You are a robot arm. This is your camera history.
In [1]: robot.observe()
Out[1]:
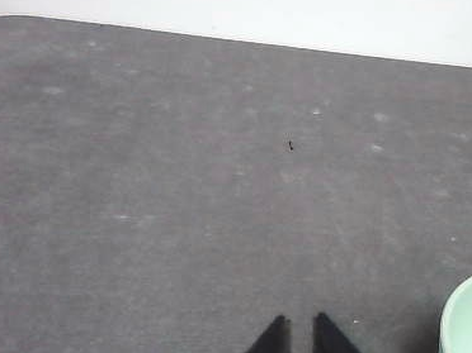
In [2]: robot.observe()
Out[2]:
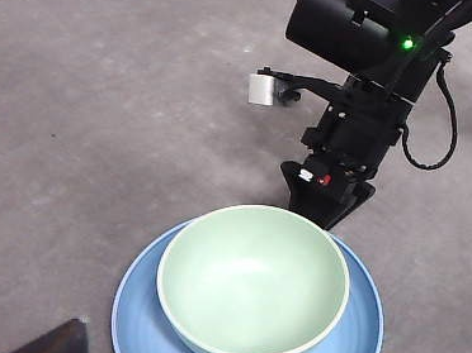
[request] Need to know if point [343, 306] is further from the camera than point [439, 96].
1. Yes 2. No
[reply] 2
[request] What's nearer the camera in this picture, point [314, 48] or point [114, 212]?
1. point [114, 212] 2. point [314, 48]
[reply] 2
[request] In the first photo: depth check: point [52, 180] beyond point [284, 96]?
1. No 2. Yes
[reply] 1
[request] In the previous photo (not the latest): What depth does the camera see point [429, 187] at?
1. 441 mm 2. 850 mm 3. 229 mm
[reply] 1
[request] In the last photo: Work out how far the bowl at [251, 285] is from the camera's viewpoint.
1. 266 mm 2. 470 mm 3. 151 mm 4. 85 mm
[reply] 2
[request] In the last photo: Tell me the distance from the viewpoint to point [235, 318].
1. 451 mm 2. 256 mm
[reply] 1
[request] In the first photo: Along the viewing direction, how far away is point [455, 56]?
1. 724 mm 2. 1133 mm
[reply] 1
